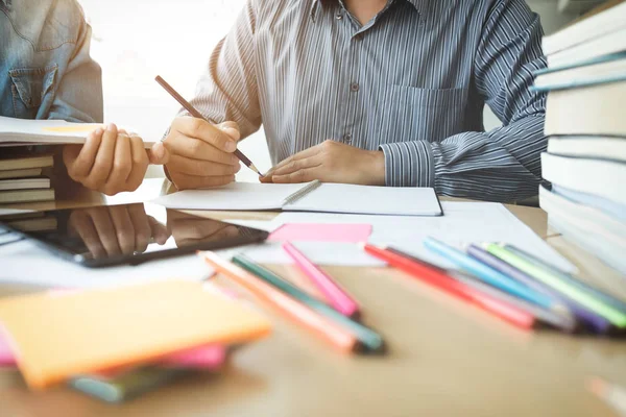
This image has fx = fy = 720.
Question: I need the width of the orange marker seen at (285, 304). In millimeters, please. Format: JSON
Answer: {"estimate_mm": 10}

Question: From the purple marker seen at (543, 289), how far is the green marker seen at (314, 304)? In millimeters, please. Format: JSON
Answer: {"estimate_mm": 153}

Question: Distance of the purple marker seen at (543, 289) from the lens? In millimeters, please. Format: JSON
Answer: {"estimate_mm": 480}

